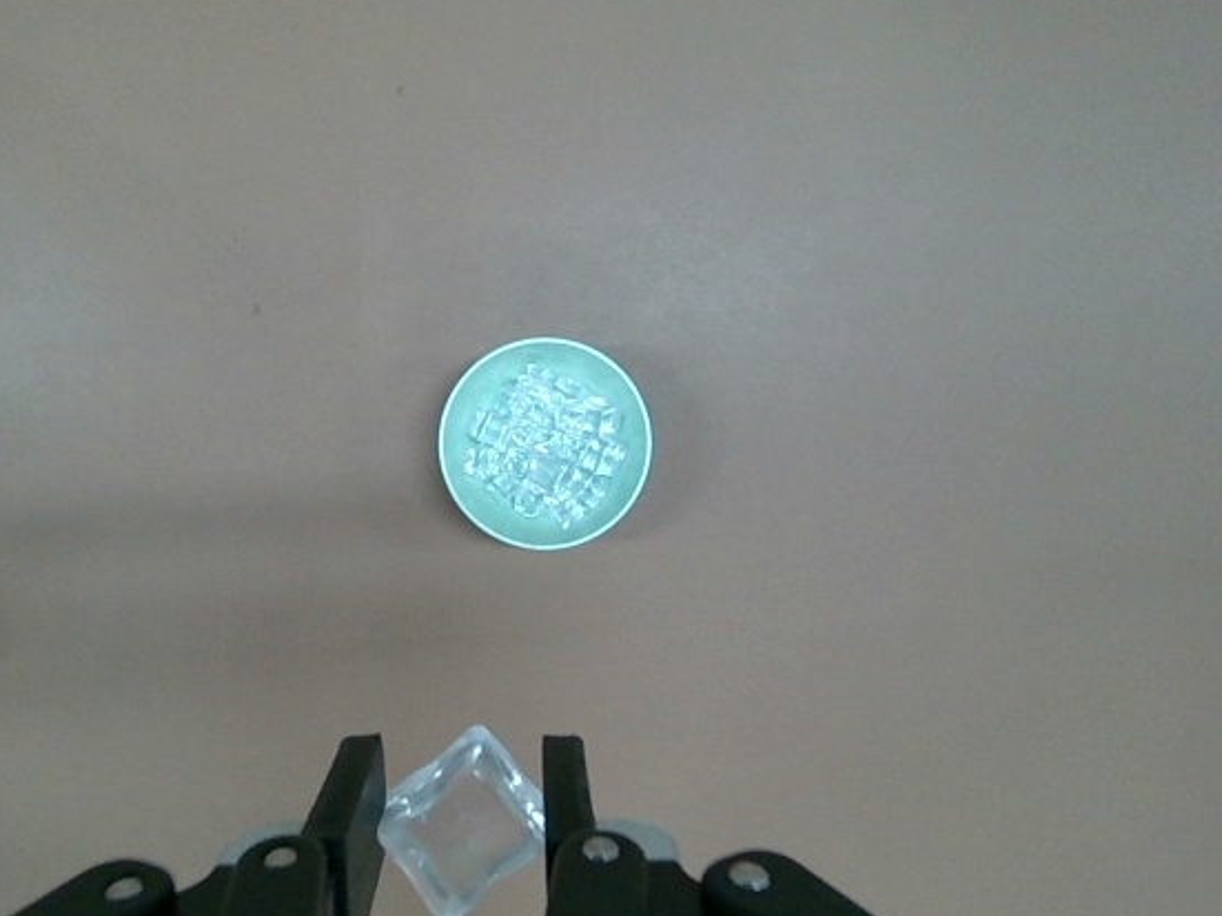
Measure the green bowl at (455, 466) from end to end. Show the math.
Real size ~ 13.9 cm
Edge pixels: (438, 444), (653, 444)
Apparent size = 653 - 438 = 215 px
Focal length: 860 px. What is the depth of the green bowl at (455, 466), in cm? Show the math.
Distance = focal length * real size / apparent size = 860 * 13.9 / 215 = 55.6 cm
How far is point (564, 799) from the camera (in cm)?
13.2
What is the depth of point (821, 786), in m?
0.621
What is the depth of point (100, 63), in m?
0.571
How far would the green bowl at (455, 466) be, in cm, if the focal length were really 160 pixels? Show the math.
Distance = focal length * real size / apparent size = 160 * 13.9 / 215 = 10.3 cm
